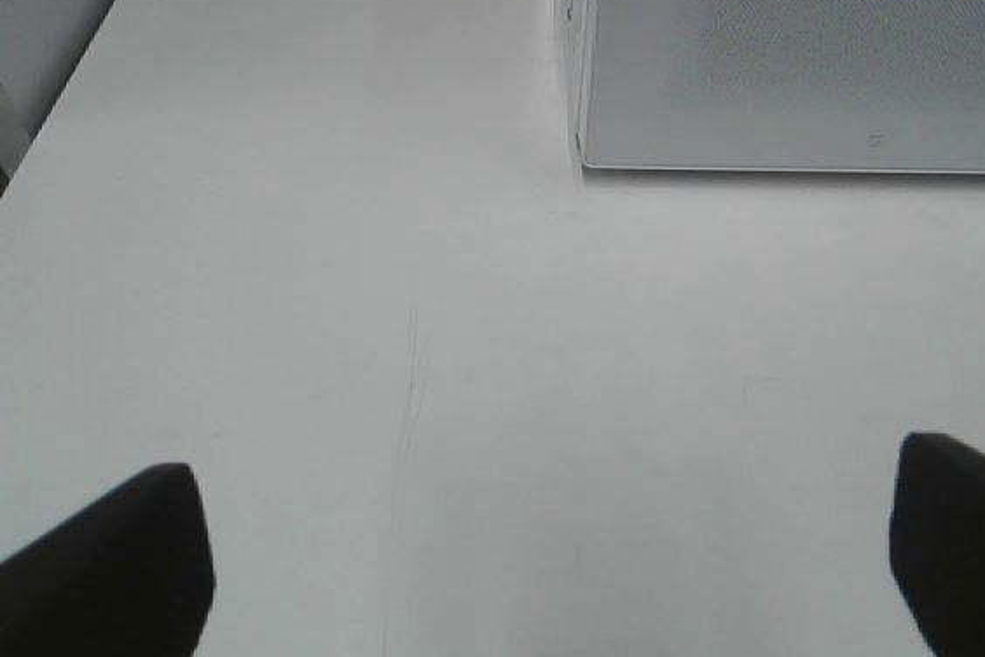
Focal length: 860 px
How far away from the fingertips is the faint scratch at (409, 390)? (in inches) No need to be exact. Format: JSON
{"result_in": 13}
